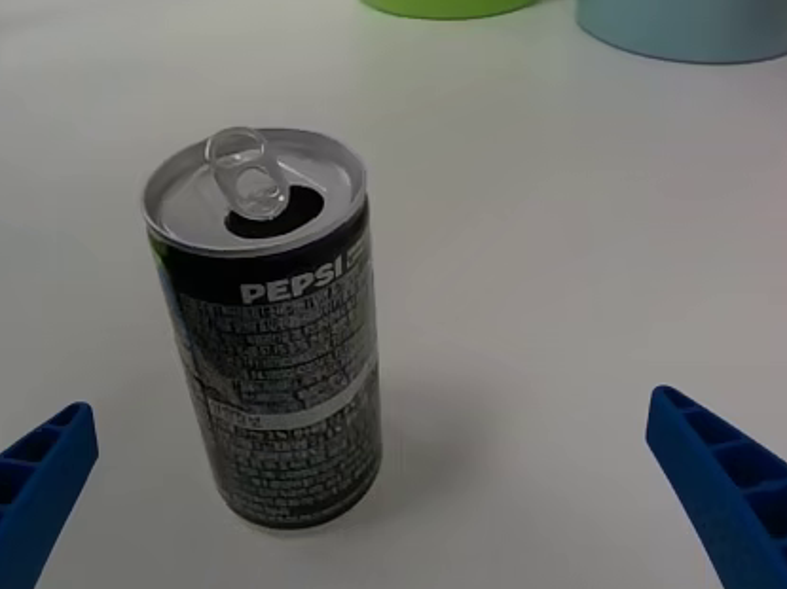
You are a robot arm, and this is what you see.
Operator: The can at <266, 269> width?
a) 0.029m
b) 0.010m
c) 0.017m
d) 0.049m
Robot: d
Operator: Depth reading at the can at <266, 269>?
a) 0.156m
b) 0.075m
Robot: a
